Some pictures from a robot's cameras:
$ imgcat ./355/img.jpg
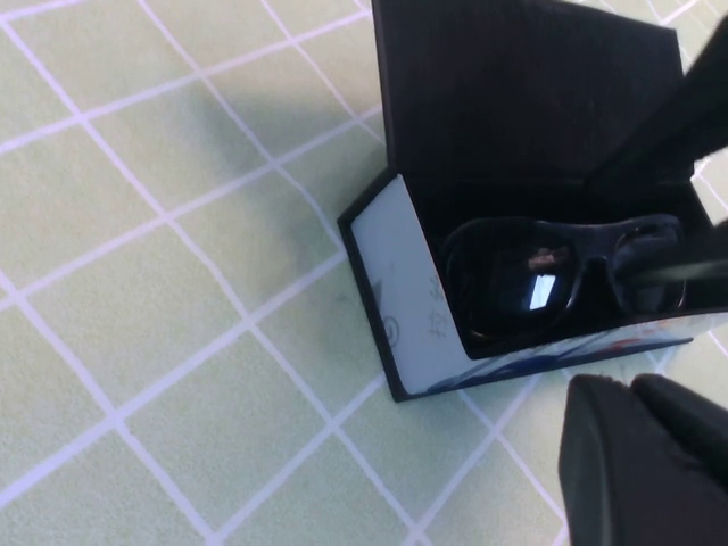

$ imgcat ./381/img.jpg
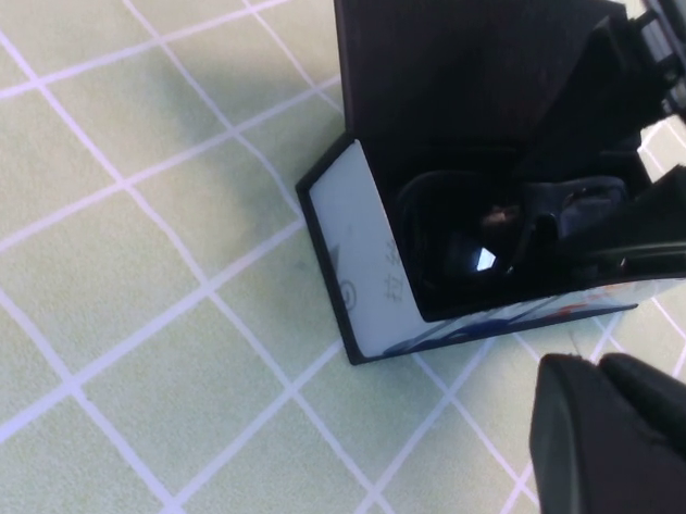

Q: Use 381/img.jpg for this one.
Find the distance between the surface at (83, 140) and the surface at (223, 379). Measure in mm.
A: The distance is about 82 millimetres.
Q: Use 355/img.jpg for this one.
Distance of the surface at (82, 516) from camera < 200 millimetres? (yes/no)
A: Yes.
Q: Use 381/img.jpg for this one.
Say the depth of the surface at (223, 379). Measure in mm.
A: Close to 186 millimetres.
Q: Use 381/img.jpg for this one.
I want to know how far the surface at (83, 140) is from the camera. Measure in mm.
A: About 195 millimetres.
